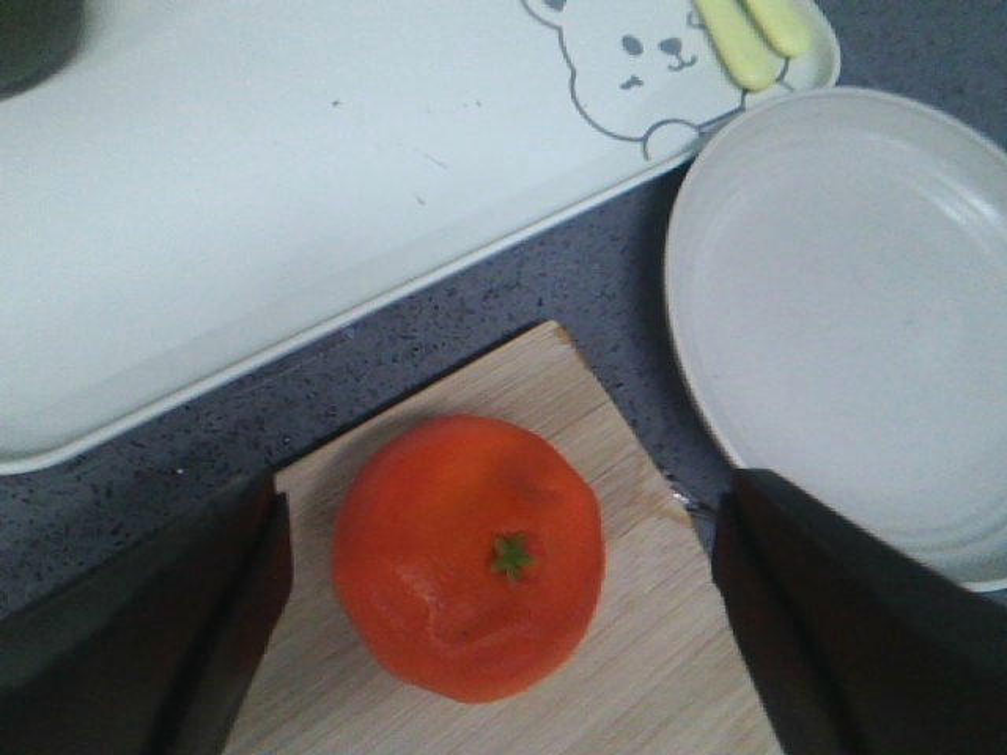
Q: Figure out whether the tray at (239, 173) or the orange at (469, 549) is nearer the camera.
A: The orange, it seems.
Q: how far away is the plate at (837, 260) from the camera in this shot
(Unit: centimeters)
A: Roughly 31.7 centimeters.
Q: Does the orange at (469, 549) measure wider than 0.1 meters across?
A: No.
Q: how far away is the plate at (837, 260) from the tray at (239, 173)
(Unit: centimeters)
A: 23.4 centimeters or so.
